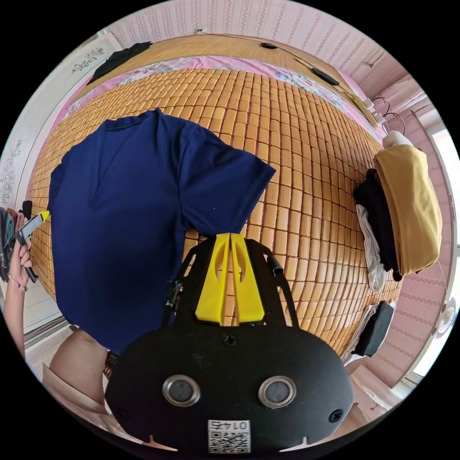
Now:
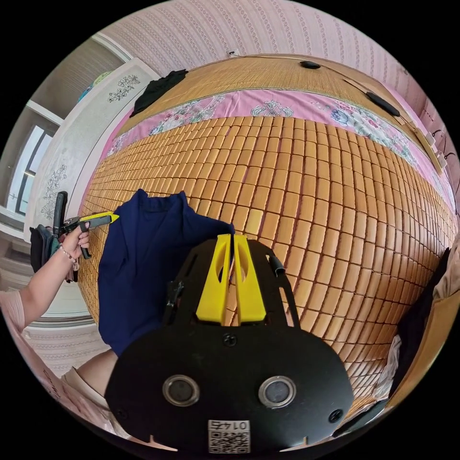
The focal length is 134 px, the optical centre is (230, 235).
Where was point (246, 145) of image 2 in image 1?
[209, 82]
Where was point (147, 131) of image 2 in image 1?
[112, 85]
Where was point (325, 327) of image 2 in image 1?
[287, 177]
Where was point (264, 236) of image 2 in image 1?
[226, 120]
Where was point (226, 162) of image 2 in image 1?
[195, 89]
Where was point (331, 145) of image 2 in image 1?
[271, 87]
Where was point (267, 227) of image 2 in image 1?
[227, 116]
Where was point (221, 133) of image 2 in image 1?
[190, 76]
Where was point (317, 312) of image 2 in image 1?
[277, 164]
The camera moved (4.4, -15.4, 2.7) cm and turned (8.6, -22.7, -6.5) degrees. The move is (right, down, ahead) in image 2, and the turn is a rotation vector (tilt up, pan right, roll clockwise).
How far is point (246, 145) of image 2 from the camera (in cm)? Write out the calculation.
Match in image 1: (209, 82)
Lens distortion: too large to triangulate
Depth ≈ 18.6 cm
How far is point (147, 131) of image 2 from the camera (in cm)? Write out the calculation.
Match in image 1: (112, 85)
Lens distortion: too large to triangulate
Depth ≈ 33.2 cm
